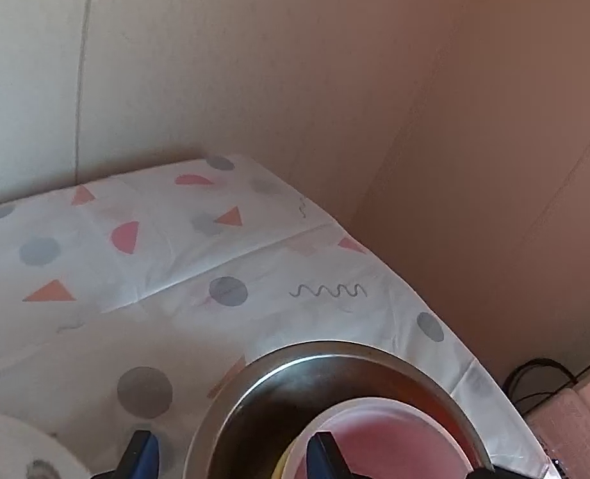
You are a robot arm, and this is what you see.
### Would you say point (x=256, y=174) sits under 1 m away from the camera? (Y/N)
Y

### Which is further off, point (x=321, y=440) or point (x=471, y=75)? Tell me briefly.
Out of point (x=321, y=440) and point (x=471, y=75), the one further from the camera is point (x=471, y=75).

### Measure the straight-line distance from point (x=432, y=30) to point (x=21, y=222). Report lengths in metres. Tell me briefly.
A straight line from point (x=432, y=30) to point (x=21, y=222) would be 0.769 m long.

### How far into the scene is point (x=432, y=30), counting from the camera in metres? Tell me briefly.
Along the camera's viewing axis, point (x=432, y=30) is 0.676 m out.

